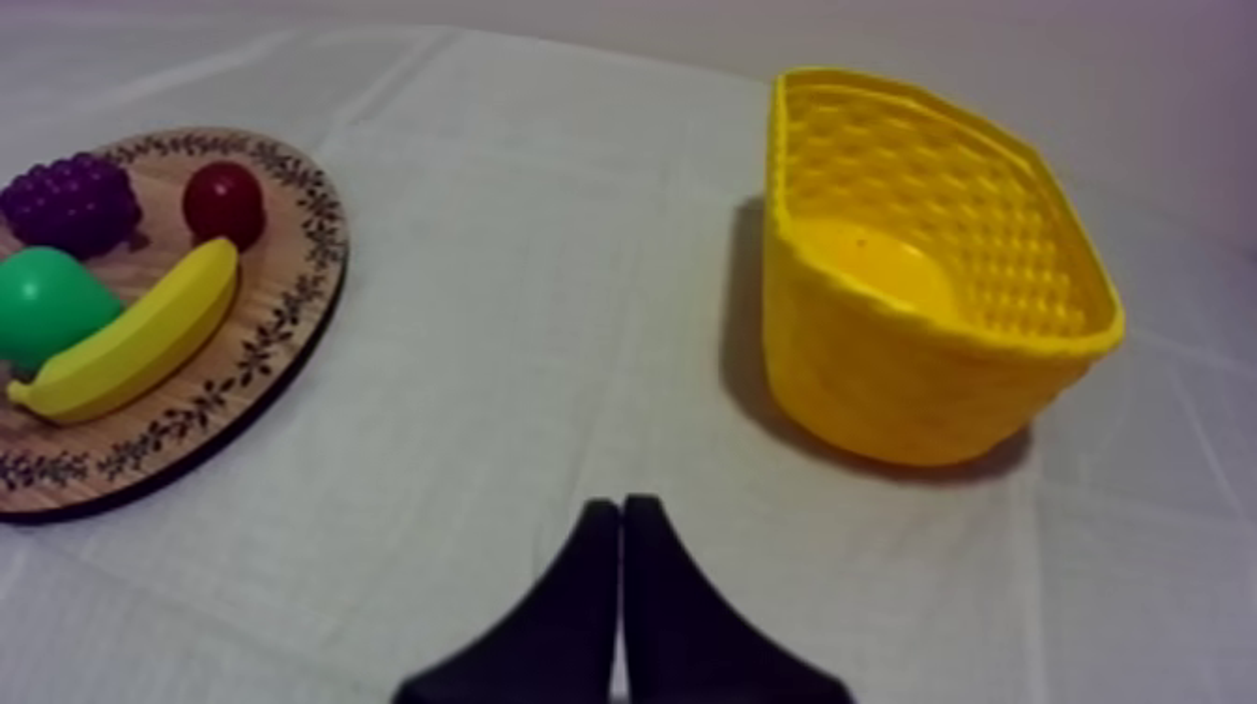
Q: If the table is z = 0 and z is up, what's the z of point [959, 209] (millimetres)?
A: 48 mm.
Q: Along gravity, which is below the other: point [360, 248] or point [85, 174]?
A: Point [360, 248].
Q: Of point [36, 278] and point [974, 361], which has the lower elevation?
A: Point [36, 278].
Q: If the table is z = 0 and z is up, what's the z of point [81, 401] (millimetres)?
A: 18 mm.
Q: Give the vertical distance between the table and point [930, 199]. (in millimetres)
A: 42 mm.
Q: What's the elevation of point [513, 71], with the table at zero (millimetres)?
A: 0 mm.
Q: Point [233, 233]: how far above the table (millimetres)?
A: 17 mm.
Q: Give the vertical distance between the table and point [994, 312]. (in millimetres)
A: 27 mm.
